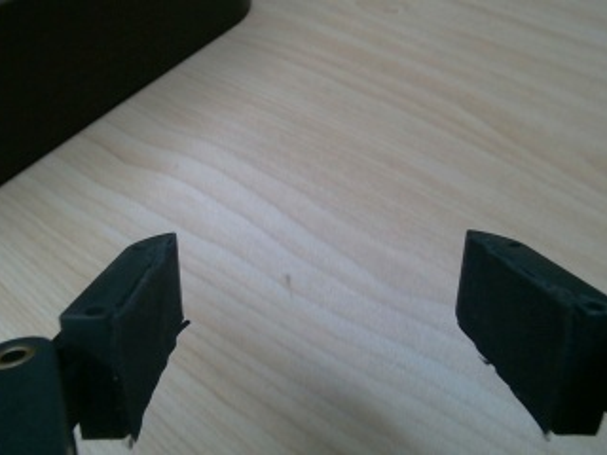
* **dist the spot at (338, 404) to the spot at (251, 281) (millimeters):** 53
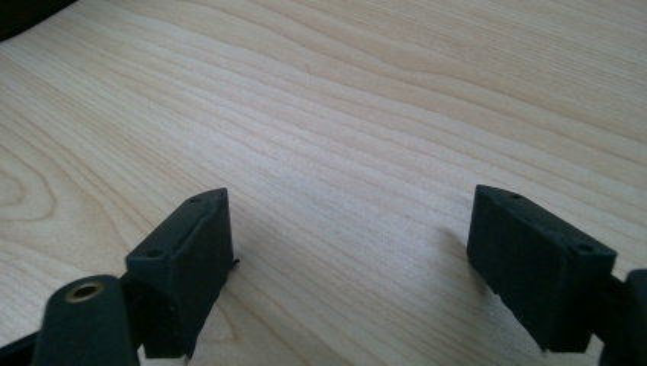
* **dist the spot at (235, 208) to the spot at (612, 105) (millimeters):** 155
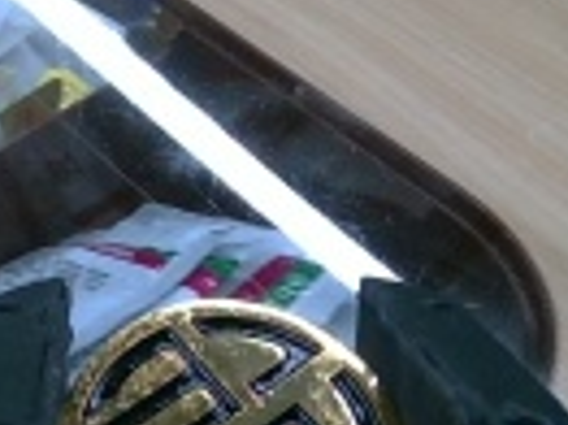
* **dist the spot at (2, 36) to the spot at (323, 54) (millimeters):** 130
